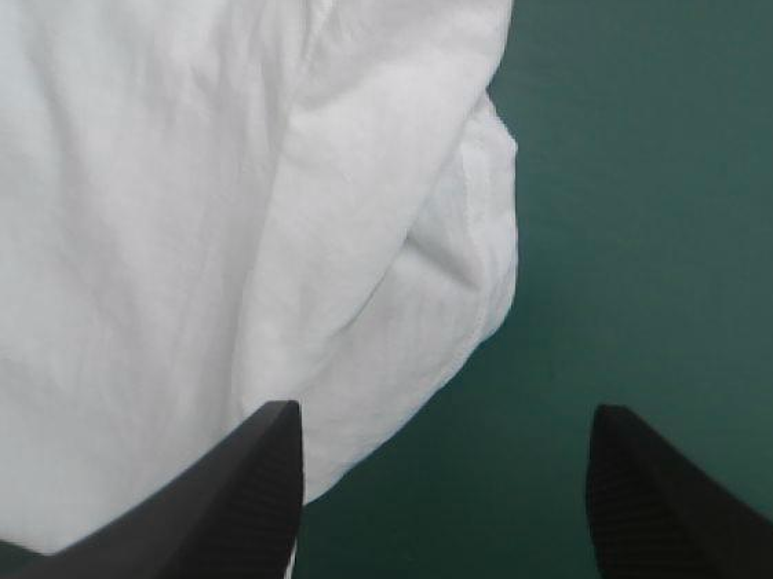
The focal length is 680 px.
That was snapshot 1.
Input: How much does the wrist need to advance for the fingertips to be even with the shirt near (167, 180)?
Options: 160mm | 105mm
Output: 105mm
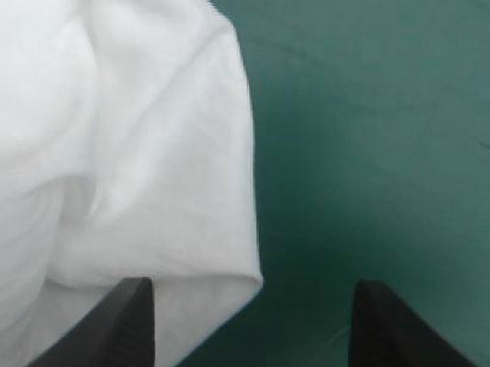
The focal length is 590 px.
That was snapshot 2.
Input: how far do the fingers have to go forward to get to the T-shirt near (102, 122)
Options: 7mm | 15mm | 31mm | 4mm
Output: 31mm
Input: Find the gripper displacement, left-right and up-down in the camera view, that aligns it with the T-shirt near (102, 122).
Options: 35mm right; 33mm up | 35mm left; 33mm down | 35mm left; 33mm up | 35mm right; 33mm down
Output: 35mm left; 33mm up
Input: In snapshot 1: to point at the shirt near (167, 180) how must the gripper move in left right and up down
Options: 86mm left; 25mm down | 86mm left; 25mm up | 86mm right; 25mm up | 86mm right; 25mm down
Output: 86mm left; 25mm up
